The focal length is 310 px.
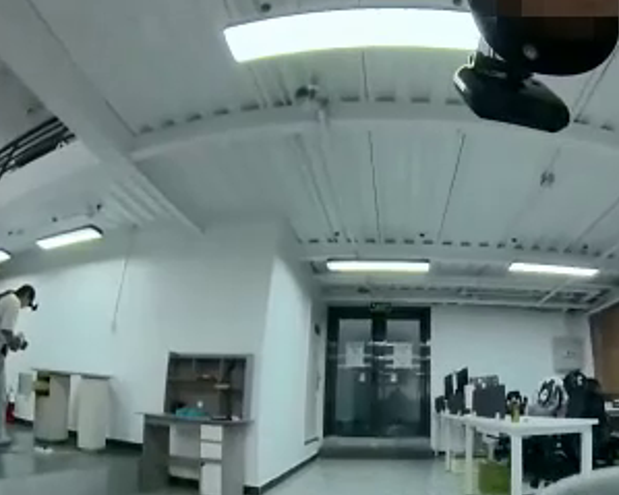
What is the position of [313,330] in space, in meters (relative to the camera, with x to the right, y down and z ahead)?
(0.030, 1.206, 4.579)

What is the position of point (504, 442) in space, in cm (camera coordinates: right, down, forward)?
(204.2, 205.3, 243.3)

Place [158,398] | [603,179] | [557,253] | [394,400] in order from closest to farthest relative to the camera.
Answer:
[603,179] → [158,398] → [557,253] → [394,400]

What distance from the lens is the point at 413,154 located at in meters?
2.61

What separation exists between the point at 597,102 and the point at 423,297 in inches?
131.30

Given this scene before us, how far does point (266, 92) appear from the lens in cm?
230.4

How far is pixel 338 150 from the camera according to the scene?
2.72m

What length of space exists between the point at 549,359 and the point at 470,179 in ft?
10.32

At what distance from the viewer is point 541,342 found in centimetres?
362.4

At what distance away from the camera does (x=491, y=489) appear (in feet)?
6.48

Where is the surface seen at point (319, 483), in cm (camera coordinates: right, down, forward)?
(-4.0, 247.2, 274.1)

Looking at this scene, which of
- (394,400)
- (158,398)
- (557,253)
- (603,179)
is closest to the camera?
(603,179)

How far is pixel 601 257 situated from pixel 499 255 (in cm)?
150.4

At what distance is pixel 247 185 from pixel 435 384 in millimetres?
3450

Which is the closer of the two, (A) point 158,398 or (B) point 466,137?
(B) point 466,137

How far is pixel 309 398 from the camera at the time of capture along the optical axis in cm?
415.6

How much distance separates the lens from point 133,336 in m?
3.34

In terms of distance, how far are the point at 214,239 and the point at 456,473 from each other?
4032 mm

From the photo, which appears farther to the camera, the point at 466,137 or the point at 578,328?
the point at 578,328

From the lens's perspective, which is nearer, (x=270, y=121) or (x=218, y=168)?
(x=270, y=121)

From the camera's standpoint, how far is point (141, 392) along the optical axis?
3.01 meters

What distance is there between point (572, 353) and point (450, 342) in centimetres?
203.3

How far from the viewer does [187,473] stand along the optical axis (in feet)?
8.26
